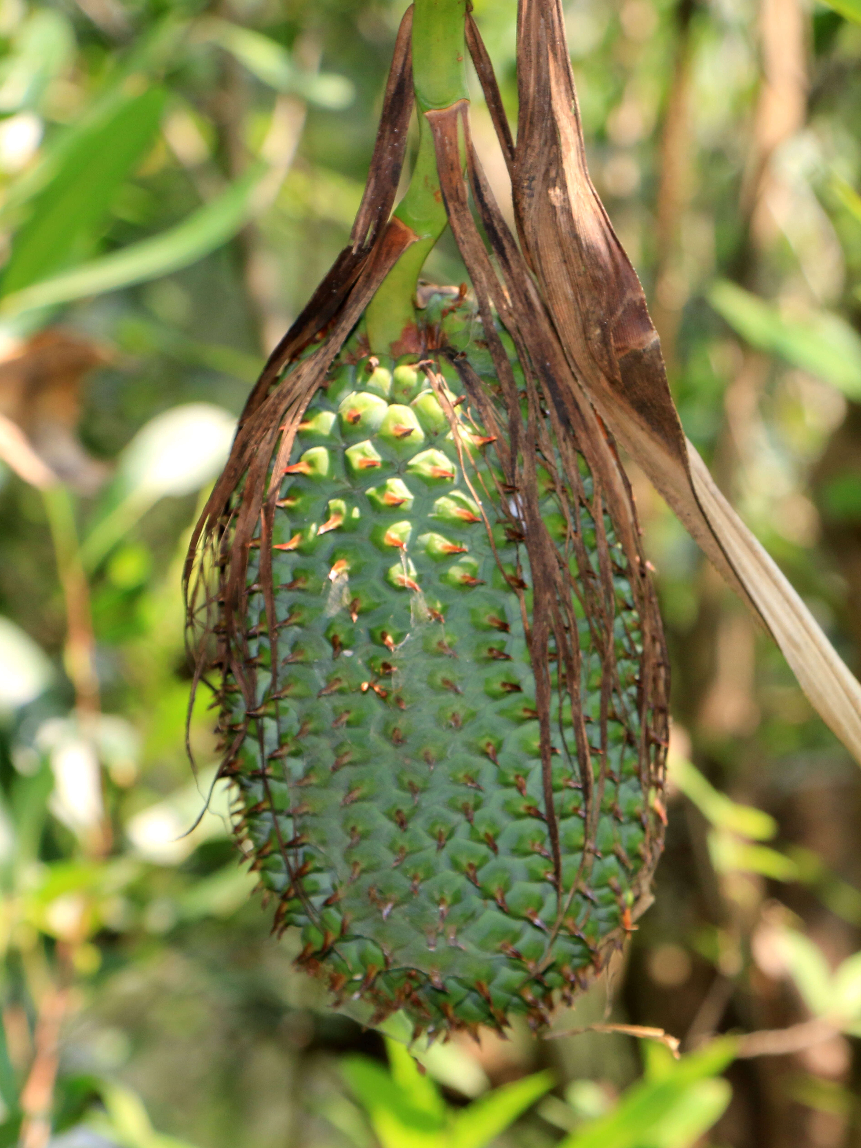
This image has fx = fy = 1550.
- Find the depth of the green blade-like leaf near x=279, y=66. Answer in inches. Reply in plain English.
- The depth is 24.7 inches.
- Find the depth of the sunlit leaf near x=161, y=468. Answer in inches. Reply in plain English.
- The depth is 23.6 inches.
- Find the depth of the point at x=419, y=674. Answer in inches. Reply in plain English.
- The depth is 14.6 inches.
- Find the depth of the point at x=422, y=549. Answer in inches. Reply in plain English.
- The depth is 14.7 inches.
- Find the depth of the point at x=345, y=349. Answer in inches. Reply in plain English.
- The depth is 15.2 inches.
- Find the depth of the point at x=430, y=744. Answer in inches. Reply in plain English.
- The depth is 14.6 inches.
